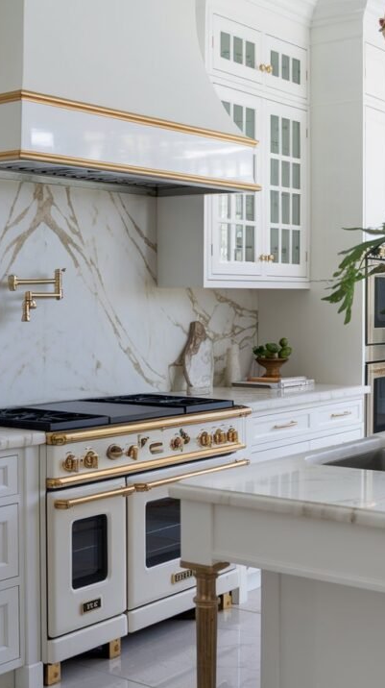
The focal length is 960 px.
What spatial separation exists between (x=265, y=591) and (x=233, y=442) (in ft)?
5.66

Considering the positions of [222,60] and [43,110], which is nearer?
[43,110]

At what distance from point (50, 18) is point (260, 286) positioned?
198cm

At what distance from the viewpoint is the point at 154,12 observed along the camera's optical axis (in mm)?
4009

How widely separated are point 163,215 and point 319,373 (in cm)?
135

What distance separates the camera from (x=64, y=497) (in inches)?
135

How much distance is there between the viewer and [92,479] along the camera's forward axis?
353cm

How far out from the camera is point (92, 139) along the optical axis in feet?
11.7

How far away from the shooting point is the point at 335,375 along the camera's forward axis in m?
5.32

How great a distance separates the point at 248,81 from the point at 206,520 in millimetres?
3059

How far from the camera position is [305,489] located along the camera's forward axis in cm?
229

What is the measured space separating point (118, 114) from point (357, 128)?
198 cm

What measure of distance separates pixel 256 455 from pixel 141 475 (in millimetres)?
910

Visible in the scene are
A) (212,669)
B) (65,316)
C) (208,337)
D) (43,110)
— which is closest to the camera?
(212,669)

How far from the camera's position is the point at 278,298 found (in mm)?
5551

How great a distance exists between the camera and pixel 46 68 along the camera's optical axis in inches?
135

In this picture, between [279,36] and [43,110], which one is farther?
[279,36]

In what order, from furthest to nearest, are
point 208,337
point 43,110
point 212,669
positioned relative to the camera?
point 208,337 > point 43,110 > point 212,669

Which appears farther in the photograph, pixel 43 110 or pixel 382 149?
pixel 382 149

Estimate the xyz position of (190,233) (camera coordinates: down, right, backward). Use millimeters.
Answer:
(-531, -9, -4633)

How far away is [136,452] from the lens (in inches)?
147

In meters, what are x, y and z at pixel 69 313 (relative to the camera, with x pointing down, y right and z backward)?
(-0.13, -0.55, -4.26)

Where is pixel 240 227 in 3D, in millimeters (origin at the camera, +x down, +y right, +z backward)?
(-589, 242, -4841)
